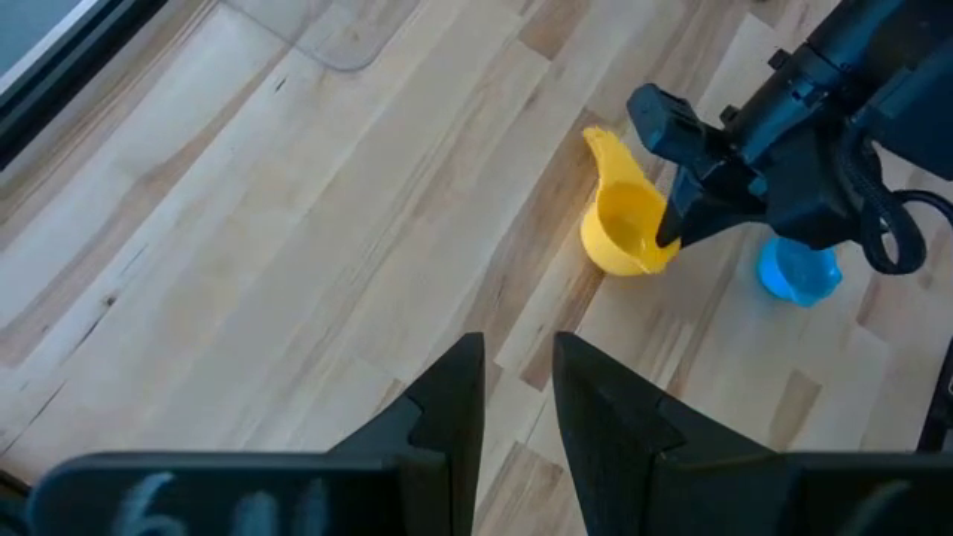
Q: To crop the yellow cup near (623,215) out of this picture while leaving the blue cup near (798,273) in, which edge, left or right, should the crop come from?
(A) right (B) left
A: B
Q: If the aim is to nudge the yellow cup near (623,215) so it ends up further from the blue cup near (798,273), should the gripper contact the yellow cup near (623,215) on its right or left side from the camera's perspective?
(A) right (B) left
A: A
